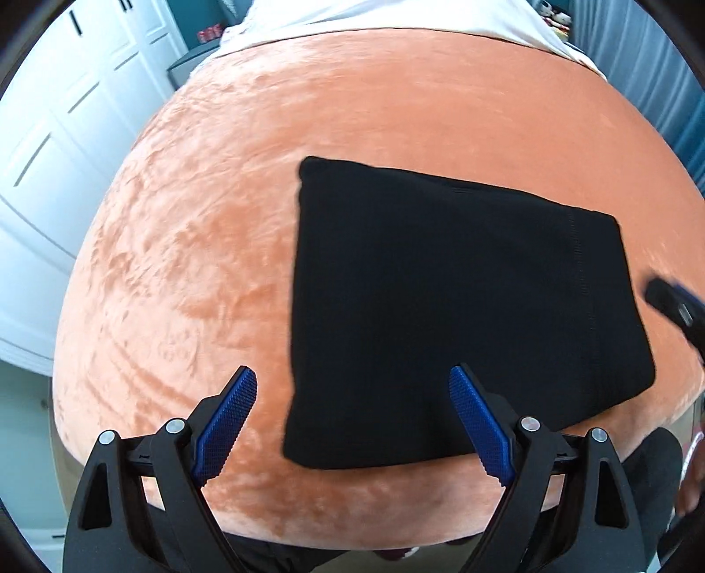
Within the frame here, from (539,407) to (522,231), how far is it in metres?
0.150

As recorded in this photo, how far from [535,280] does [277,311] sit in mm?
221

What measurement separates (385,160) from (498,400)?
280mm

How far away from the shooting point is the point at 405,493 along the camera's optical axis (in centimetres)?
16.2

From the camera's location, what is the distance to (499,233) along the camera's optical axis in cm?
20.6

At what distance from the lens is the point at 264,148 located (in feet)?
1.054

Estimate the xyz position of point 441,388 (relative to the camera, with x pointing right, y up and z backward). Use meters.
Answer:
(0.059, -0.064, -0.172)

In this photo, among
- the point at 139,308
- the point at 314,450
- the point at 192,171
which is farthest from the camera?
the point at 192,171

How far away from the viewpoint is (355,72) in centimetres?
40.0

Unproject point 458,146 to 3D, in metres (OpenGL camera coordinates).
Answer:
(0.127, 0.184, -0.283)

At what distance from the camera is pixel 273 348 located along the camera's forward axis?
21.2 centimetres

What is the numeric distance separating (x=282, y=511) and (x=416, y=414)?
0.136m

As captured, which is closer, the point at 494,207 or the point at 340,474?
the point at 340,474

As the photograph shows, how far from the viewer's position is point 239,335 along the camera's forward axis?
0.219m

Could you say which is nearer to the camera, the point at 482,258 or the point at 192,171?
the point at 482,258

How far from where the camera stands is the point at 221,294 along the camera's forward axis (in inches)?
9.40

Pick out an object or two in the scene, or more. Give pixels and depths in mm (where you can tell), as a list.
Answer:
- black pants (463, 309): 188 mm
- orange plush bed cover (212, 247): 263 mm
- blue-grey curtain (661, 79)

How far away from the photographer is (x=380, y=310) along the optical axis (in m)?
0.191
